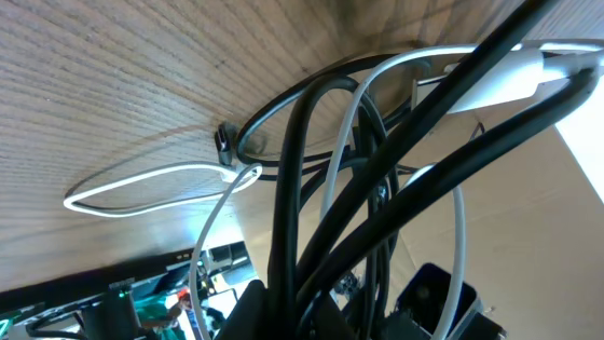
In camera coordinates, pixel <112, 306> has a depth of 43.1 cm.
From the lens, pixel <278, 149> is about 23.0 cm away.
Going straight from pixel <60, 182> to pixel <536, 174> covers 90.0 cm.
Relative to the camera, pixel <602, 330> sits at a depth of 74.7 cm.
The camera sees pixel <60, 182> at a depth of 14.3 cm.
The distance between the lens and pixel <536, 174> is 79.3 cm.
